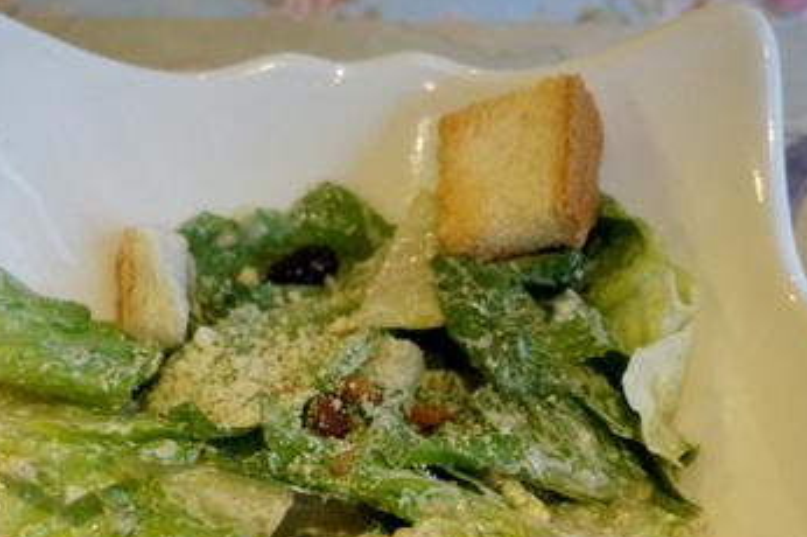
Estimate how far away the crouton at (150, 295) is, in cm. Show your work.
Endpoints: (158, 227), (150, 342)
Physical size ≈ 2.4 cm
Apparent size = √((158 − 150)² + (342 − 227)²) = 115 px
Focal length ≈ 1490 px
Distance = focal length × physical size ÷ apparent size = 1490 × 2.4 ÷ 115 = 31.1 cm
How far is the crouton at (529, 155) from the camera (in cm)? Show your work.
Endpoints: (539, 81), (537, 253)
Physical size ≈ 3.7 cm
Apparent size = √((539 − 537)² + (253 − 81)²) = 172 px
Distance = focal length × physical size ÷ apparent size = 1490 × 3.7 ÷ 172 = 32.1 cm
